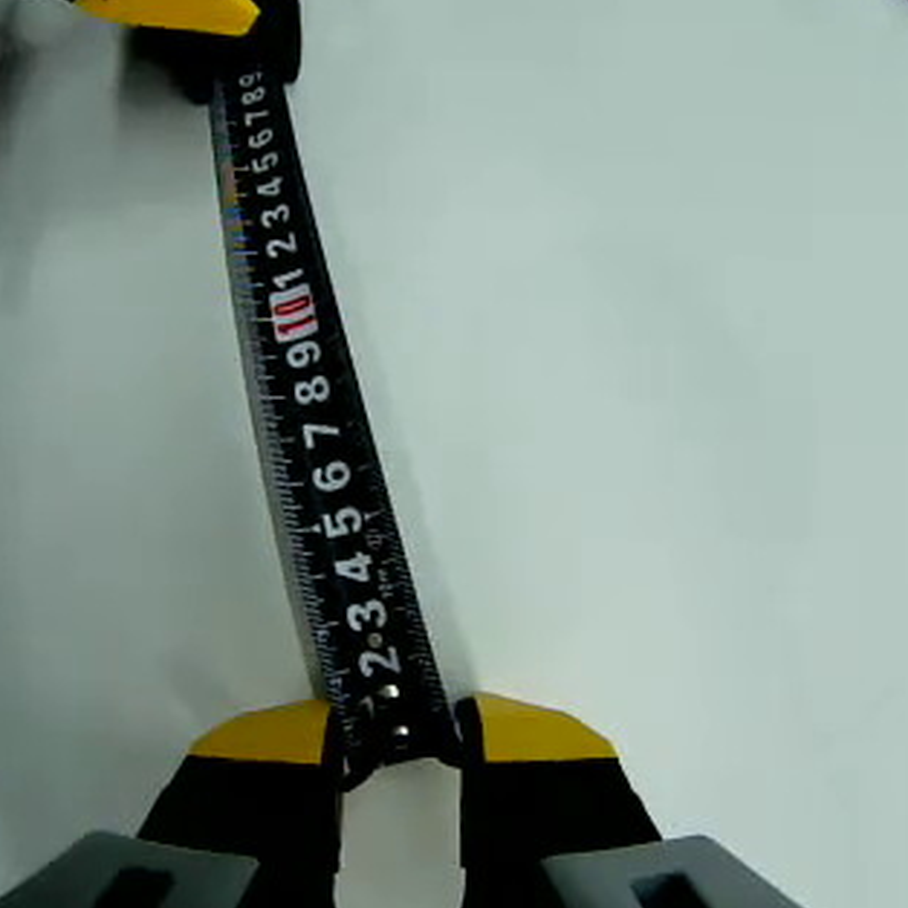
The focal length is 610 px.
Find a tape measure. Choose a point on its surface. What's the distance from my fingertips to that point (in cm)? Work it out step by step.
Where the fingertips would meet: at (420, 672), depth ≈ 12.5 cm
Tape measure: at (333, 519), depth ≈ 11.9 cm
Ahead = object depth - fingertip depth = 11.9 - 12.5 = -0.6 cm
Right of the fingertips ≈ -1.8 cm
Down from the fingertips ≈ -3.7 cm
Distance = sqrt(ahead^2 + right^2 + down^2) = sqrt((-0.6)^2 + (-1.8)^2 + (-3.7)^2) = 4.2 cm
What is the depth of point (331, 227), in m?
0.165
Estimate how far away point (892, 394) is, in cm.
15.1
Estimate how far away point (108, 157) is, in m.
0.175
